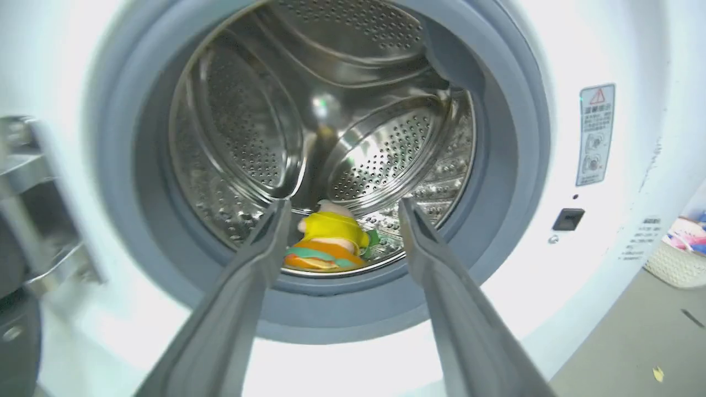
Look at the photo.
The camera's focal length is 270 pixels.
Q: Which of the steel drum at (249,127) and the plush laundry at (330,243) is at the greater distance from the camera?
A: steel drum
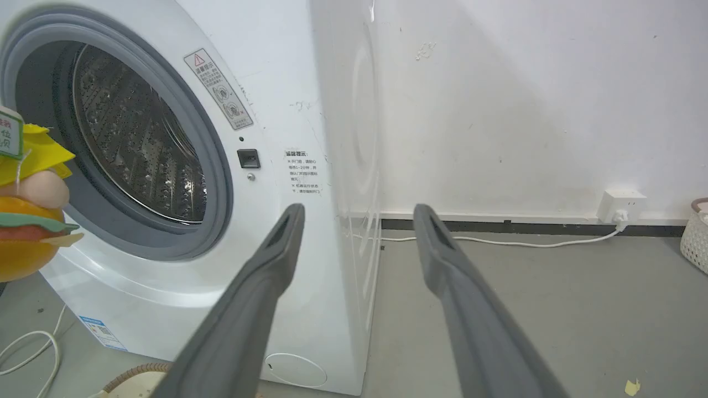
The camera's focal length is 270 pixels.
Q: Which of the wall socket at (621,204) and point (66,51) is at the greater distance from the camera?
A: wall socket at (621,204)
